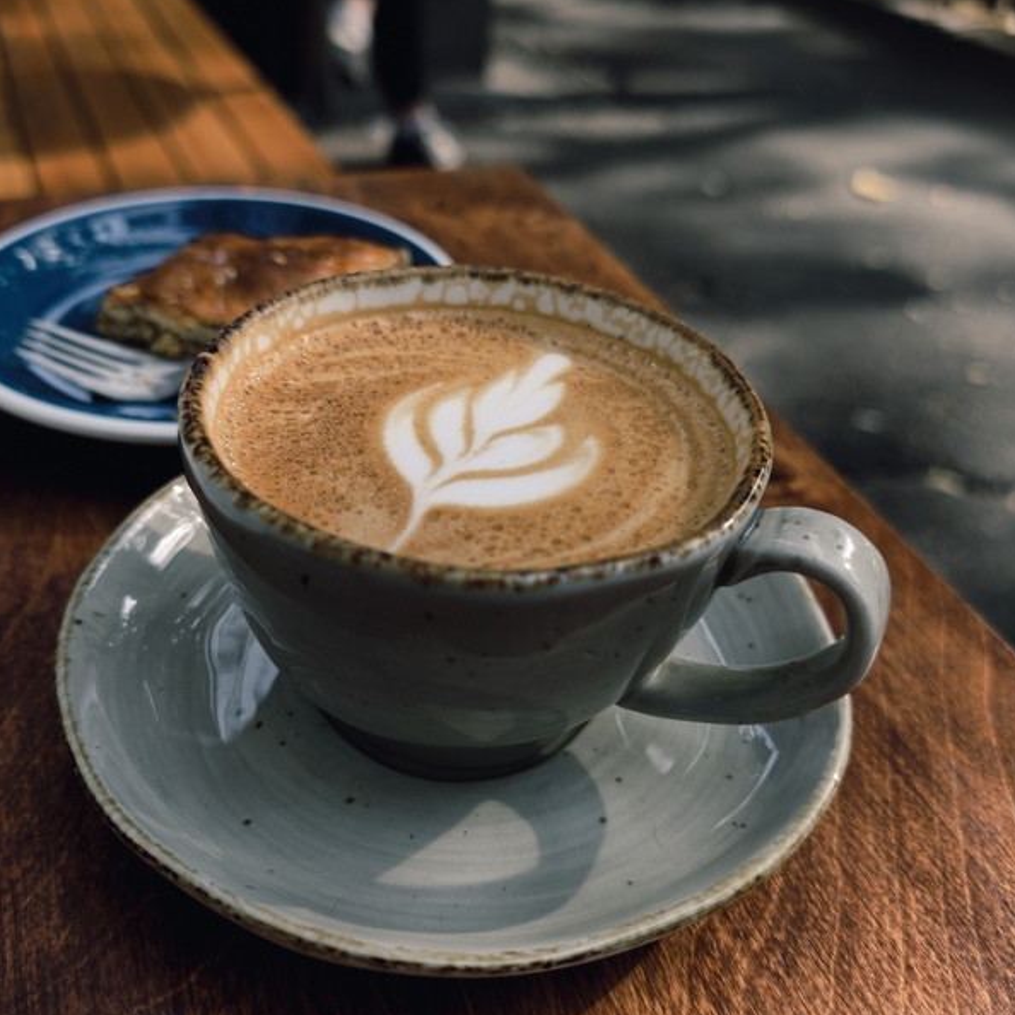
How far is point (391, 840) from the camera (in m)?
0.205
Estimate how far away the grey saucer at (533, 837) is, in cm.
21.6
